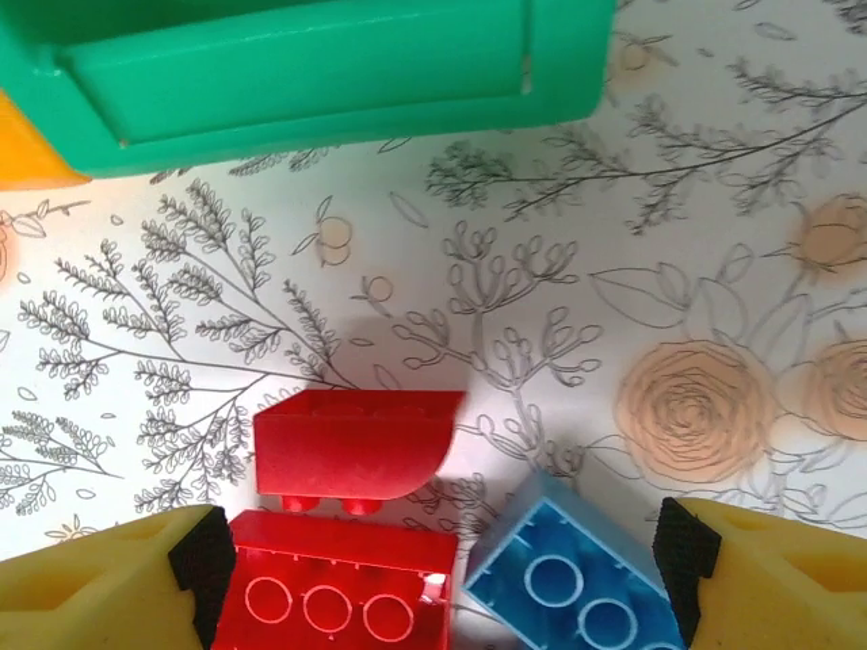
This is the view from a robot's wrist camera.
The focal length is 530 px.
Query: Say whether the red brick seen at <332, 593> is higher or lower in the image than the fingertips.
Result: lower
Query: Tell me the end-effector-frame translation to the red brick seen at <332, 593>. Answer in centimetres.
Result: 2.9cm to the left, then 5.1cm down, then 2.6cm forward
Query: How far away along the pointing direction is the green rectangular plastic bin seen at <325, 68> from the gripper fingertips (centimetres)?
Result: about 5.0cm
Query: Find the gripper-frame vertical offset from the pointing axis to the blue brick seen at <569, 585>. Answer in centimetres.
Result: 3.9cm down
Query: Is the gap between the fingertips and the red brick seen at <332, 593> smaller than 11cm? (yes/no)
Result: yes
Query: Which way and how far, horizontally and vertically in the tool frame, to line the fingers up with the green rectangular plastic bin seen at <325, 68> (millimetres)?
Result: 24mm to the left, then 74mm up
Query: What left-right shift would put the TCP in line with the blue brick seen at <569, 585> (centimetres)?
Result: 3.1cm to the right
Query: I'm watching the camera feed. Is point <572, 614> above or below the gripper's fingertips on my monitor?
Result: below
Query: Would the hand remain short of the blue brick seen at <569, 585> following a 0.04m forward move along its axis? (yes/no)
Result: no
